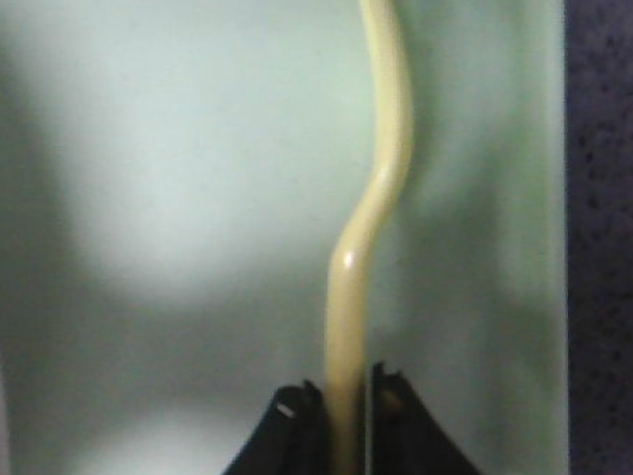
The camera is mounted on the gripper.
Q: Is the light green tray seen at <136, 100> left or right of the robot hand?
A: Left.
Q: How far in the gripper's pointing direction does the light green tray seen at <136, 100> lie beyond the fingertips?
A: About 2.9 centimeters.
